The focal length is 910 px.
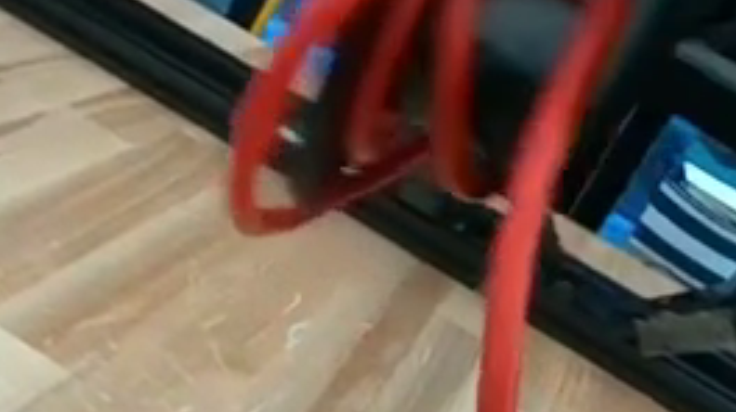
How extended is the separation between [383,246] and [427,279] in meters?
0.031

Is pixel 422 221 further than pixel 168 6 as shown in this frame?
No

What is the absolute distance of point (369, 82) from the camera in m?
0.125

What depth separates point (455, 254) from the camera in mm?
503

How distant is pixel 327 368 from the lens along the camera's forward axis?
38.1 cm

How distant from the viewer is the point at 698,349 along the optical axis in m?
0.462

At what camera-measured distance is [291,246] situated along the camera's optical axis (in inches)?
17.99

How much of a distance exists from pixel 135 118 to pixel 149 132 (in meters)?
0.014

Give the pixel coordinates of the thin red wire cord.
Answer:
[506,302]

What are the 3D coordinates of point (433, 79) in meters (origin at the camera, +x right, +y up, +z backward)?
(0.009, 0.017, -0.128)

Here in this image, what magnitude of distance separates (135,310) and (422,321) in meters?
0.149

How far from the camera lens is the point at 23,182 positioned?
0.405 meters

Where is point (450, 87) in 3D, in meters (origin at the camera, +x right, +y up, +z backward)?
(0.011, 0.016, -0.127)

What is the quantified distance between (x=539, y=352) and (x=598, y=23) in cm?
36.7

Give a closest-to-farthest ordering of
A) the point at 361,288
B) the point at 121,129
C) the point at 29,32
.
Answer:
the point at 361,288
the point at 121,129
the point at 29,32

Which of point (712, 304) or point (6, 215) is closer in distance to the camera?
point (6, 215)

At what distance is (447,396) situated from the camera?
1.314ft

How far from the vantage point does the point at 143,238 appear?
0.409 m
